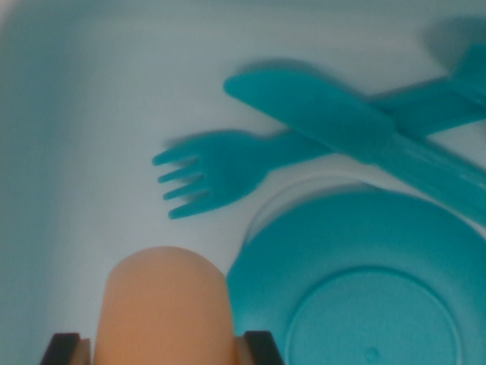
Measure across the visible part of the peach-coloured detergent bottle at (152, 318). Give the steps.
Real span: about 2.9 cm
Edge pixels: (99, 318), (231, 318)
Span in the image = 231 - 99 = 132 px
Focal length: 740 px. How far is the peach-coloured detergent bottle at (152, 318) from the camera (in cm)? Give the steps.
Distance from the camera = focal length * real span / span in the image = 740 * 2.9 / 132 = 16.3 cm
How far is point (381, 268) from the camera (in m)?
0.23
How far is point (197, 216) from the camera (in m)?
0.24
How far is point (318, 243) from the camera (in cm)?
23.3
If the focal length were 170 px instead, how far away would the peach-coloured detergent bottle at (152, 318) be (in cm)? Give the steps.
Distance from the camera = focal length * real span / span in the image = 170 * 2.9 / 132 = 3.7 cm
